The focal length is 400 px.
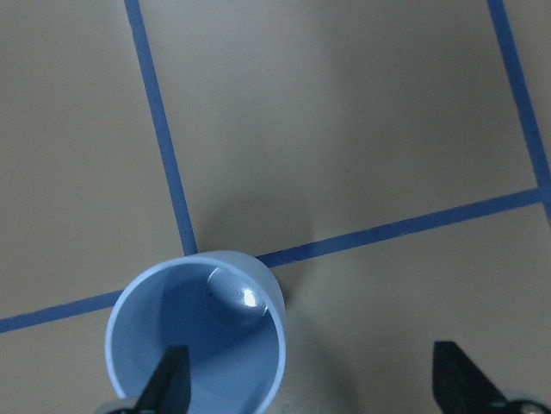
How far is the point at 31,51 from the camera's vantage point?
0.270 metres

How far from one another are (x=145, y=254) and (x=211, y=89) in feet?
0.385

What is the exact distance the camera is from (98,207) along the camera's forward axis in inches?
10.52

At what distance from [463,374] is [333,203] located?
14.6cm

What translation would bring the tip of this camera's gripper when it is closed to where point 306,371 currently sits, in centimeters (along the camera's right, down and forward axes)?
(0.6, 4.7, 9.8)

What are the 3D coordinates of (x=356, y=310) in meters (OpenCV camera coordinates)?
(0.050, 0.065, 0.255)

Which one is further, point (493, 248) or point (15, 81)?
point (15, 81)

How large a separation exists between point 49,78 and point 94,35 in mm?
42

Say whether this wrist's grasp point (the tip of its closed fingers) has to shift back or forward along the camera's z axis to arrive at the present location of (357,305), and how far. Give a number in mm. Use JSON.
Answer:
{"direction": "forward", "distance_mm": 95}

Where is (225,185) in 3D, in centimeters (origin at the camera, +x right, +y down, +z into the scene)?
(-3.4, -1.5, 26.0)

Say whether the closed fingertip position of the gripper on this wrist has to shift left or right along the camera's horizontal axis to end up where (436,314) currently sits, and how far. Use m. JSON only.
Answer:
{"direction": "right", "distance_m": 0.087}

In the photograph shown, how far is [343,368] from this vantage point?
25.6 cm

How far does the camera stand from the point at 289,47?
0.842 feet

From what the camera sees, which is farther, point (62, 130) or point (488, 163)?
point (62, 130)

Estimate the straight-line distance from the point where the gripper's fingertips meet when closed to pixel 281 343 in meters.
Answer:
0.019

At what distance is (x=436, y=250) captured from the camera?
251 mm

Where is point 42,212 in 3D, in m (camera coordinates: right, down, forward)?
(-0.159, 0.003, 0.270)

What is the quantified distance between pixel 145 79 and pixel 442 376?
239mm

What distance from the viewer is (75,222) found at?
0.882 feet

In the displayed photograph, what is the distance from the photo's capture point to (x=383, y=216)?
0.830ft

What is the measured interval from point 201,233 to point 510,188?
0.197 m

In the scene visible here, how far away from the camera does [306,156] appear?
256 millimetres

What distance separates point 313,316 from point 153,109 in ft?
0.563

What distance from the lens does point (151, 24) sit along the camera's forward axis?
0.265 m
